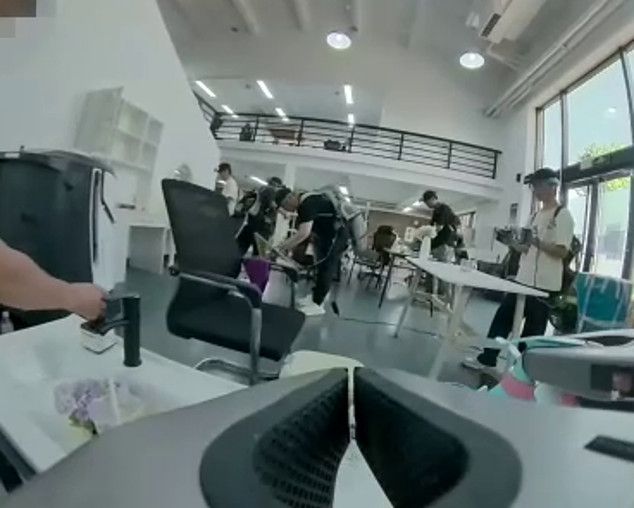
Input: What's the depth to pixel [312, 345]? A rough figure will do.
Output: approx. 189cm
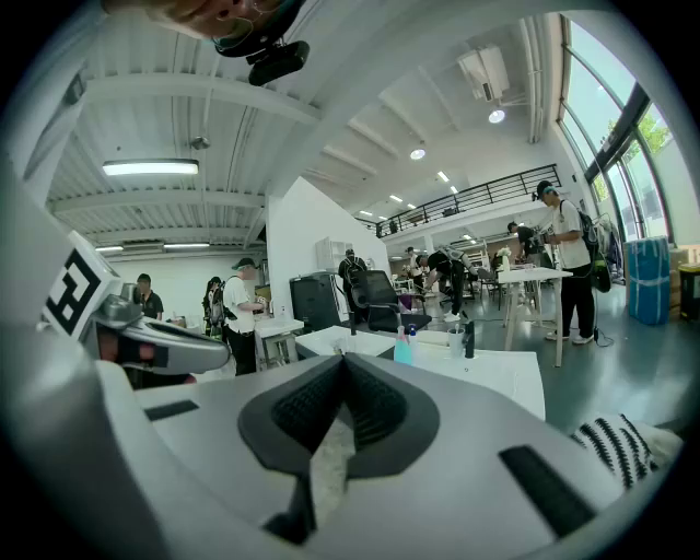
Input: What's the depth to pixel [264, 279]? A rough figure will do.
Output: approx. 451cm
